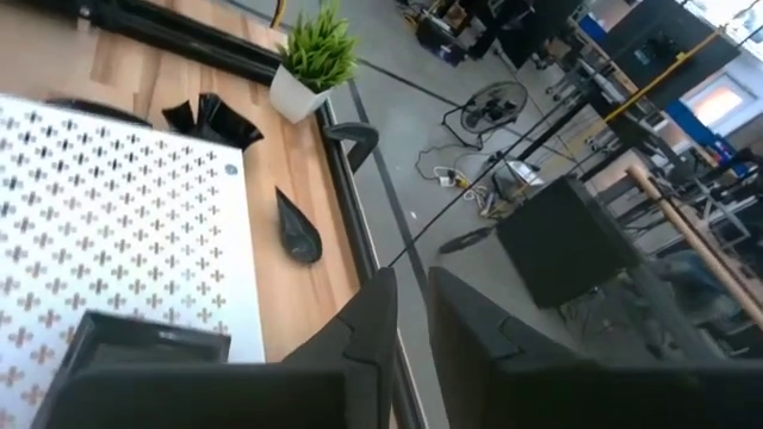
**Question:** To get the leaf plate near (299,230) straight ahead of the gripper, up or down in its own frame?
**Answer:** Down.

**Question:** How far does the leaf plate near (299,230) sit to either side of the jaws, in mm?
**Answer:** 104 mm left.

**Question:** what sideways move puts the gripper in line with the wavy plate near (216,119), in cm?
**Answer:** 21.1 cm left.

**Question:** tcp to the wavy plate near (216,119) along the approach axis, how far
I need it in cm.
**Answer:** Approximately 38.5 cm.

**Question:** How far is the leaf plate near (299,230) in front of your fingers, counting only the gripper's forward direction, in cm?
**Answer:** Approximately 31.9 cm.

